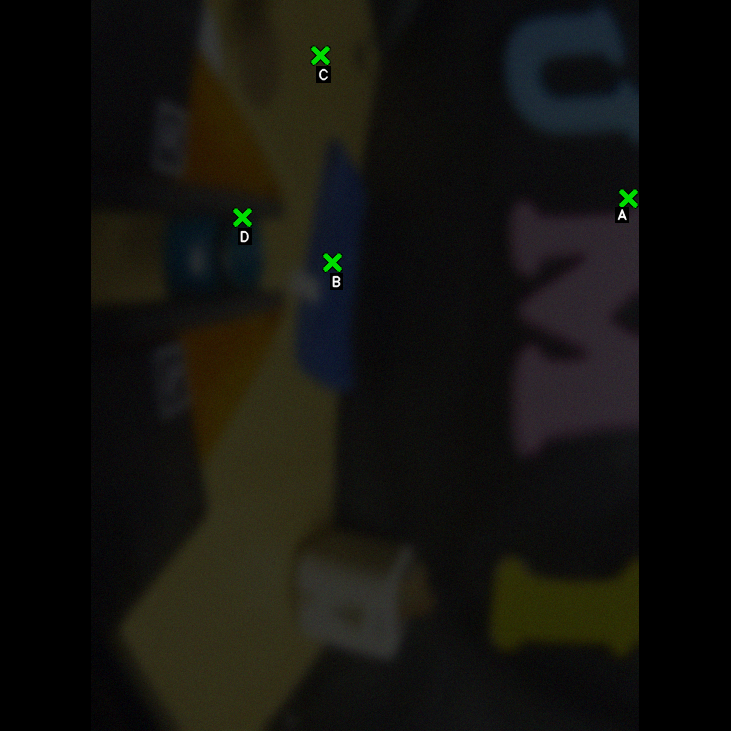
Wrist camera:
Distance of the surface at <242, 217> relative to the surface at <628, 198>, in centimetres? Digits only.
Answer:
56.8
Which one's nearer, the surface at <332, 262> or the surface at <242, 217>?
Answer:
surface at <242, 217>
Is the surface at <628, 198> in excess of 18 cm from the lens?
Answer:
yes
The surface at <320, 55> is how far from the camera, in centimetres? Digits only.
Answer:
44.3
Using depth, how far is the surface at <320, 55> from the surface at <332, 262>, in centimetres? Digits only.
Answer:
30.4
